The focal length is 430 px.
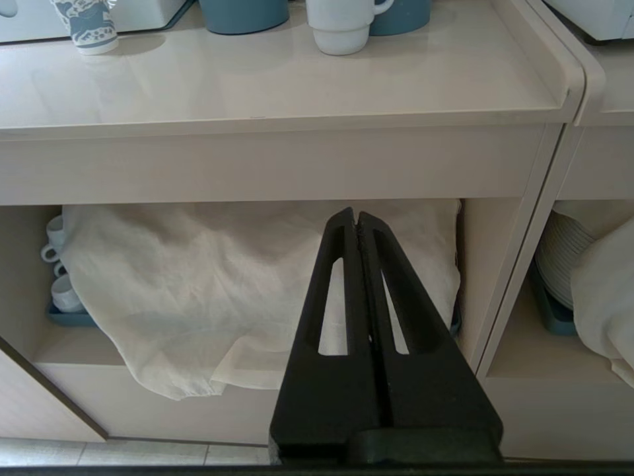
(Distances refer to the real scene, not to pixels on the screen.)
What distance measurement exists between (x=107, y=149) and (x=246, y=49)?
8.26 inches

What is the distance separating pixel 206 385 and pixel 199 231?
28.4 centimetres

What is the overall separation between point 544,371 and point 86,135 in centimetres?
75.2

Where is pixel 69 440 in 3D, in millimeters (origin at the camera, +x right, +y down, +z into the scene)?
(-637, 520, 1095)

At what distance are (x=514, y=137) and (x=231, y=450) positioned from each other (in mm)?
975

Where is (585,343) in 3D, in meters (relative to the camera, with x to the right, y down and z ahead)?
(0.451, 0.177, 0.711)

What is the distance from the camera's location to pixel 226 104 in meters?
0.42

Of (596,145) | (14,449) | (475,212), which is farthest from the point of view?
(14,449)

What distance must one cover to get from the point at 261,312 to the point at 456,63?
49.4cm

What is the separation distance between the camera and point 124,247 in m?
0.76

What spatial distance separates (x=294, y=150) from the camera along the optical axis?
0.42m

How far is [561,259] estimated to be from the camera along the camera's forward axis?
2.378ft

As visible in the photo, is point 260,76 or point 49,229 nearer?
point 260,76

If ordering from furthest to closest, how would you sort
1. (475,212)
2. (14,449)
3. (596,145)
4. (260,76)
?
(14,449) > (475,212) > (260,76) > (596,145)

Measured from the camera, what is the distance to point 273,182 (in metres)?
0.45

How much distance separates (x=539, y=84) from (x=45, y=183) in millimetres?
524

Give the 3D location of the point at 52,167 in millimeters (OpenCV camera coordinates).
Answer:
(-284, -76, 462)

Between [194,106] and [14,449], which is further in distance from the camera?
[14,449]

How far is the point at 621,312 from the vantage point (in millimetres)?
675

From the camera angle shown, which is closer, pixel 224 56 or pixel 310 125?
pixel 310 125

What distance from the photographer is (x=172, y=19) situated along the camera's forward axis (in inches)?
24.29

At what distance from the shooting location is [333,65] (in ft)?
1.54

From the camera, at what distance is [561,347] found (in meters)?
0.74
